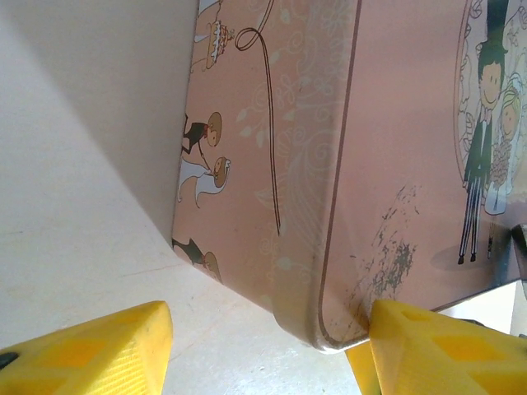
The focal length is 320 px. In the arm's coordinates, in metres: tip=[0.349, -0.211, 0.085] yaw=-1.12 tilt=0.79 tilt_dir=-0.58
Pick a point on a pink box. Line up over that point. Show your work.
Pink box: pixel (332, 197)
Spot straight below the gripper: (269, 315)
Gap right in the image ≈ 0.004 m
Gap up in the image ≈ 0.035 m
Image right, in the arm's axes = (cos(yaw), sin(yaw)) = (cos(-1.12), sin(-1.12)) = (0.436, -0.900)
Image up, in the arm's axes = (-sin(yaw), cos(yaw)) = (0.900, 0.436)
Move = gap right × image right + gap up × image up = 0.004 × (0.436, -0.900) + 0.035 × (0.900, 0.436) = (0.033, 0.012) m
Target = tip + move = (0.349, -0.211) + (0.033, 0.012) = (0.382, -0.199) m
Distance to move = √(0.033² + 0.012²) = 0.035 m
Lined up to begin with (within 0.02 m)? 0.035 ≥ 0.02, so no
